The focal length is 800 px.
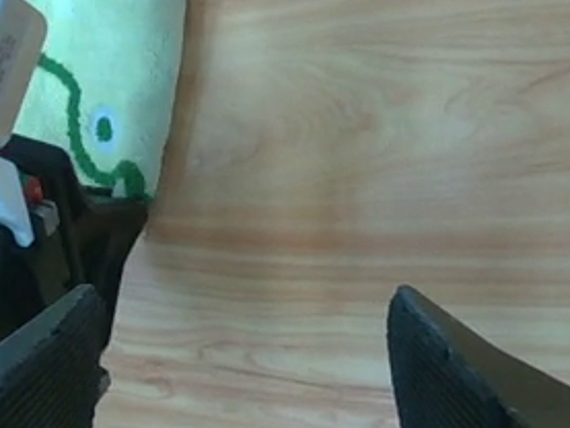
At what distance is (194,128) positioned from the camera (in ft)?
1.125

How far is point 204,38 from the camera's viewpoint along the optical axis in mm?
337

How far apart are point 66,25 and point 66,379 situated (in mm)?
254

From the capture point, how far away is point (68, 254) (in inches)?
9.89

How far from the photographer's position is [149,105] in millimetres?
338

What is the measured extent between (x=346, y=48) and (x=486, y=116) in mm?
60

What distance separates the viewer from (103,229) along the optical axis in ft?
0.992

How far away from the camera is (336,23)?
309mm

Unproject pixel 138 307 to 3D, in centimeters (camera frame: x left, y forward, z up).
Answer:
(6.7, 36.3, -4.3)

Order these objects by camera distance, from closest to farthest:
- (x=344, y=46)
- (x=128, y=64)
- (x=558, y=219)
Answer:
(x=558, y=219)
(x=344, y=46)
(x=128, y=64)

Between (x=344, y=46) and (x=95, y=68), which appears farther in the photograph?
(x=95, y=68)

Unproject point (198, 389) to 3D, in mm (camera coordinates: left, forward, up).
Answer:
(38, 350, -77)

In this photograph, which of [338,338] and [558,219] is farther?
[338,338]

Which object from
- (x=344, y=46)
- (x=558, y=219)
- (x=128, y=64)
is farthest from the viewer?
(x=128, y=64)

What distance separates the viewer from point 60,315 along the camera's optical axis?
4.97 inches

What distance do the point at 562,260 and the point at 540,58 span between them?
0.069 metres

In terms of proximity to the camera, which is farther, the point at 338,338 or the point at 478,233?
the point at 338,338

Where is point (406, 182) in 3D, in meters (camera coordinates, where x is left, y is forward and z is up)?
(-0.045, 0.300, 0.012)

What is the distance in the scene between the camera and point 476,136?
287 millimetres

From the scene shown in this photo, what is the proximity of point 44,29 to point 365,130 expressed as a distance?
0.132 meters

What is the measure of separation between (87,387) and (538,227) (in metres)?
0.189

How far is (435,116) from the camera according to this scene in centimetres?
29.3

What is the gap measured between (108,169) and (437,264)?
14.7cm
